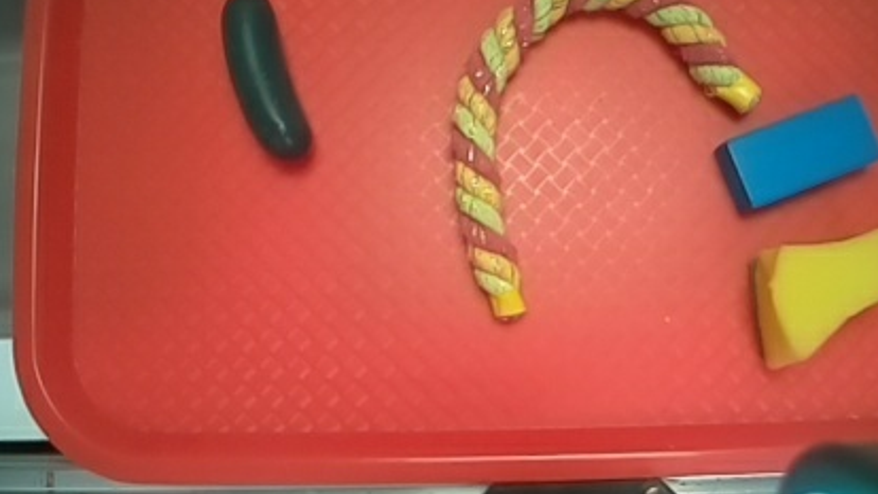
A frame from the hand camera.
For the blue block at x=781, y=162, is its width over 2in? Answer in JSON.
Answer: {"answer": false}
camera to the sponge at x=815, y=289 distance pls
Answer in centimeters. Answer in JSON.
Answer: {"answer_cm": 26.3}
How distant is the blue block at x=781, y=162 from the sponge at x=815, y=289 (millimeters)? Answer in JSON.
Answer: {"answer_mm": 54}
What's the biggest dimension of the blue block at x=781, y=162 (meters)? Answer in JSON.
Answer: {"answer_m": 0.063}
